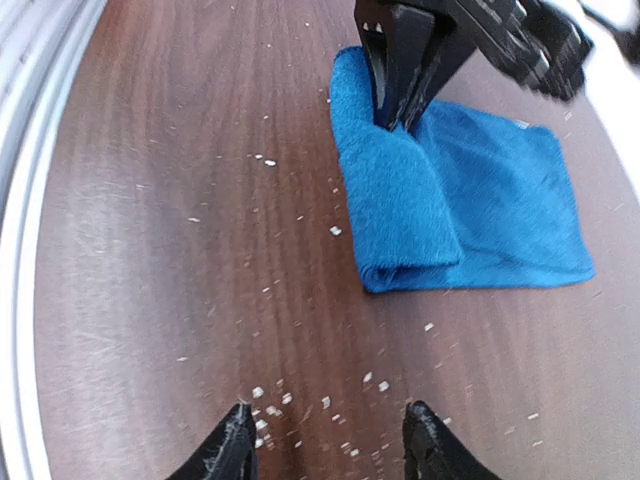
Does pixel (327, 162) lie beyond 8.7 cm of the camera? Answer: Yes
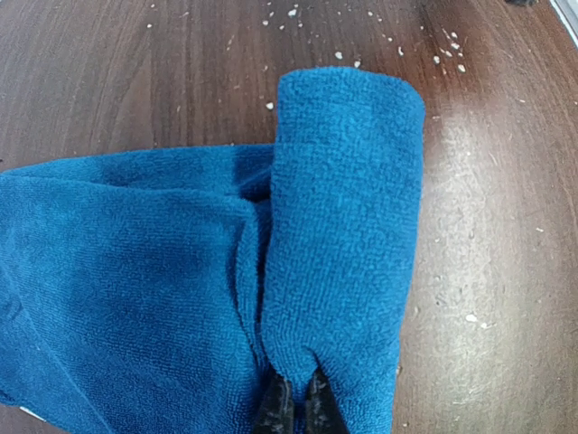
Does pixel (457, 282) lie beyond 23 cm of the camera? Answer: No
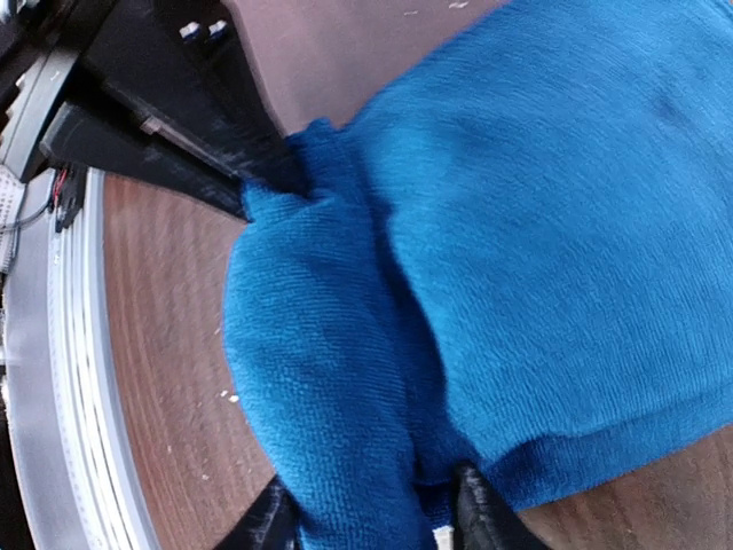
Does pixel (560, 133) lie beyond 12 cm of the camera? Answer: No
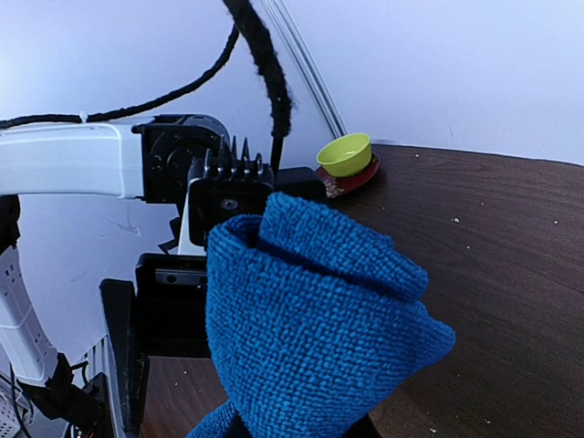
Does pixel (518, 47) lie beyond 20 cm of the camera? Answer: Yes
